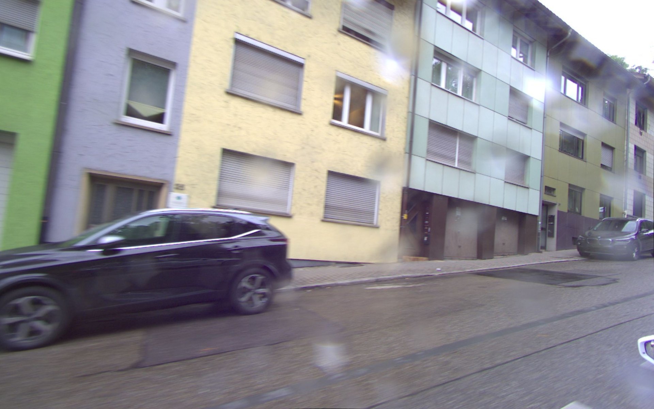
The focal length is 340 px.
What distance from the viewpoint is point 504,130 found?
552 inches

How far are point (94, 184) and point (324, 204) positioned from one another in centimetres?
557

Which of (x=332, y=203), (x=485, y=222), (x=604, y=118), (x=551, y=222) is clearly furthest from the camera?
(x=604, y=118)

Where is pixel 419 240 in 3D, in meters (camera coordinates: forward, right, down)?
(11.95, 3.22, 1.14)

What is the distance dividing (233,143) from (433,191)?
281 inches

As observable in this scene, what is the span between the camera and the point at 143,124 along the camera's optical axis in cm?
736

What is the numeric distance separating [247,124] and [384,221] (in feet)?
16.7

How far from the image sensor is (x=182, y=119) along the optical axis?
7710mm

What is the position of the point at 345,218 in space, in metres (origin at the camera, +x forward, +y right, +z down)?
(9.99, 0.47, 0.34)

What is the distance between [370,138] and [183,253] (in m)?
7.21

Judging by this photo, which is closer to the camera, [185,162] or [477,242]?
[185,162]

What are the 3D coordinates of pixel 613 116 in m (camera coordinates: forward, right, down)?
(19.56, 16.60, -5.05)

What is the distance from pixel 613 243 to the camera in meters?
13.0

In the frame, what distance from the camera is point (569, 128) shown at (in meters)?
17.2

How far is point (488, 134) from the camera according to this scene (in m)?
13.6

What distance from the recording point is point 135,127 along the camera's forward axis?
7243 millimetres

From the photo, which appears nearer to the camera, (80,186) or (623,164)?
(80,186)

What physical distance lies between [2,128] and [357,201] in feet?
26.9

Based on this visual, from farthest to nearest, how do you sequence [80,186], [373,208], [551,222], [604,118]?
[604,118] → [551,222] → [373,208] → [80,186]

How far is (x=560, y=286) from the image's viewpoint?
7.08 metres

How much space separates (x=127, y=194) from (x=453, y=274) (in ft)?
26.4

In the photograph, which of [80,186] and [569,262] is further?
[569,262]

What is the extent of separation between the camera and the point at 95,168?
275 inches
